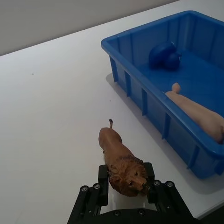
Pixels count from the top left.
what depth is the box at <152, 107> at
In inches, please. 8.5
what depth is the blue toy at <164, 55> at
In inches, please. 11.5
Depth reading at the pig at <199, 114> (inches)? 6.9
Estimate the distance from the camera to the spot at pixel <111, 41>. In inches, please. 10.7
